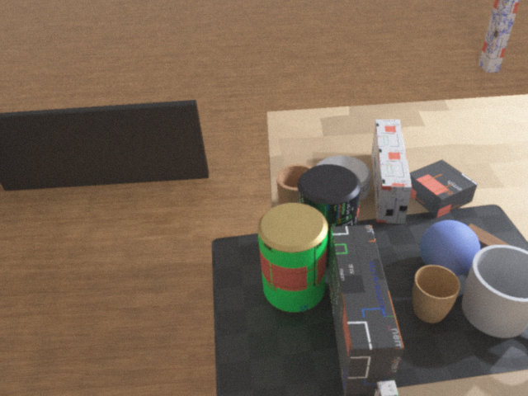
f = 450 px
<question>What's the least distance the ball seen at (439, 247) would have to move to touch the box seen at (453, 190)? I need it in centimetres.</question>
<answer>5.5</answer>
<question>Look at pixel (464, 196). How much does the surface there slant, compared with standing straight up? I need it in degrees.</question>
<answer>0</answer>
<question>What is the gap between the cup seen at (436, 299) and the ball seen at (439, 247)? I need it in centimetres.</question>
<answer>1.6</answer>
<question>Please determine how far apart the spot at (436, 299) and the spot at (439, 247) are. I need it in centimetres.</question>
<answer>7.1</answer>
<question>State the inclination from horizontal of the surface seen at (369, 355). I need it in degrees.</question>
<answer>90</answer>
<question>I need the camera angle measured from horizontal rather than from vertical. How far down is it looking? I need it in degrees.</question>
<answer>40</answer>
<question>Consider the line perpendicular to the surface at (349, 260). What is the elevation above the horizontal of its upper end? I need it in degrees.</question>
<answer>90</answer>
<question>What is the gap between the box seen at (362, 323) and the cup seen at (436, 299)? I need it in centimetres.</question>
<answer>4.3</answer>
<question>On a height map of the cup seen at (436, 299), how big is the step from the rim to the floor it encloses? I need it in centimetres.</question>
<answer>4.8</answer>
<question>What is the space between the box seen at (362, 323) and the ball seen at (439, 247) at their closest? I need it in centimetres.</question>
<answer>6.9</answer>
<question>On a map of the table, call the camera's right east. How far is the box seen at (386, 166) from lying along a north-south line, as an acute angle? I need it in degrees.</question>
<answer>11</answer>
